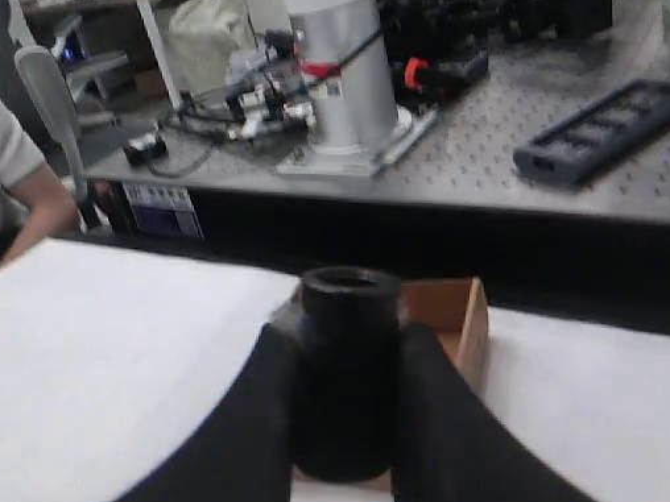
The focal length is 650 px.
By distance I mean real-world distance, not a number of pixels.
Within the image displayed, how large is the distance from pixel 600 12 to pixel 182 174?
56.4 cm

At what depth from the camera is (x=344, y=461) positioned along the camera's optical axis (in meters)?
0.11

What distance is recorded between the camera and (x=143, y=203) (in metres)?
0.80

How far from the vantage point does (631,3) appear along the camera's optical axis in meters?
0.94

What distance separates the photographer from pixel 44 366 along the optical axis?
0.58m

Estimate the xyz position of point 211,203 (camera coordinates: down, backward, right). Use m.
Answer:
(-0.054, -0.732, -0.141)

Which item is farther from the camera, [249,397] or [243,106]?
[243,106]

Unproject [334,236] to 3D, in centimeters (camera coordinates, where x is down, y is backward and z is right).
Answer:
(-1.5, -65.2, -0.1)

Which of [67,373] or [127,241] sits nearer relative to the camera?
[67,373]

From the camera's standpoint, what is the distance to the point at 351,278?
4.52 inches

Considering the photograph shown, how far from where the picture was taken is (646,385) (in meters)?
0.42

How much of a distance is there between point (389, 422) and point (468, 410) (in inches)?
1.01

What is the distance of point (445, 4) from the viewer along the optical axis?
2.947ft

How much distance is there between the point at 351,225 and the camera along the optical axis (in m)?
0.63

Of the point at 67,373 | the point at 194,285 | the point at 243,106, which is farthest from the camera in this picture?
the point at 243,106

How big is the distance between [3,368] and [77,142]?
891mm

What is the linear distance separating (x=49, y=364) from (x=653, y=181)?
53.8 cm

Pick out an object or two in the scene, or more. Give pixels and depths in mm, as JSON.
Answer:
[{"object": "black sleeve", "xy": [350, 307], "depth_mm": 108}]
